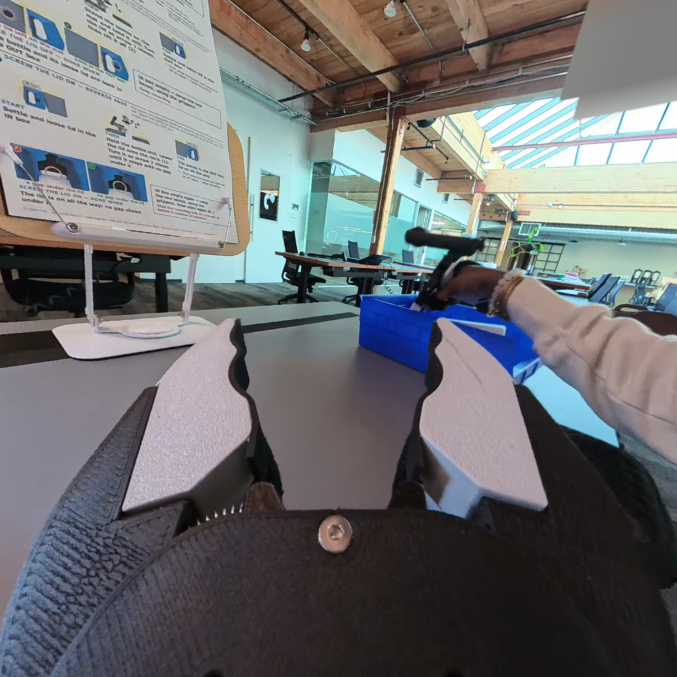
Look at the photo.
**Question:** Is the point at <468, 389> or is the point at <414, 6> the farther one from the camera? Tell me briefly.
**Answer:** Looks like the point at <414, 6>.

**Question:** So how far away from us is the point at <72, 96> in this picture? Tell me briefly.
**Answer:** Somewhere near 0.346 m.

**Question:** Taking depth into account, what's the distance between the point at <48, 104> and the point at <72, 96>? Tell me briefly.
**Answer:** 0.030 m or so.

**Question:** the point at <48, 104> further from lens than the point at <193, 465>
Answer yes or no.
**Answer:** Yes.

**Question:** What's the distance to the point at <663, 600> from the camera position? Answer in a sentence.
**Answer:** The depth is 0.045 m.

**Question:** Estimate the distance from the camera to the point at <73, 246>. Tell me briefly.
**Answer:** Depth: 1.279 m.

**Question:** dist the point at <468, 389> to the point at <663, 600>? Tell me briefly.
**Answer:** 0.049 m or so.

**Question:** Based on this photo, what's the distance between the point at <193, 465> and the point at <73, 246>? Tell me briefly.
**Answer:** 1.735 m

